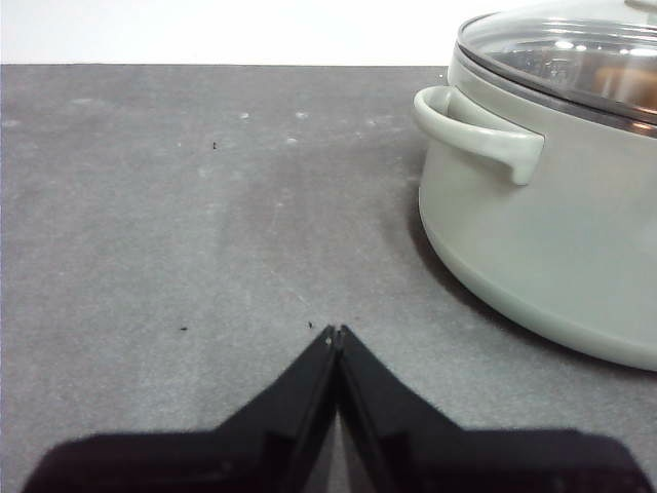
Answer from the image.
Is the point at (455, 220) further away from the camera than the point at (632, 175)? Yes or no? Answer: Yes.
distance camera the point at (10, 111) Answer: Roughly 50.4 cm from the viewpoint.
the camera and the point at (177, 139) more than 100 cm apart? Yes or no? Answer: No.
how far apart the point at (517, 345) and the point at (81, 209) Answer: The distance is about 32.2 cm.
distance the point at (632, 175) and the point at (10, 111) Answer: It's about 57.9 cm.
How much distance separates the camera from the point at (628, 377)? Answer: Depth: 25.4 cm.
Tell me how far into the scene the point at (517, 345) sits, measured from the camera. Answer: I'd estimate 26.8 cm.
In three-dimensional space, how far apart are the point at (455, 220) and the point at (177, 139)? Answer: 31.8 cm or so.
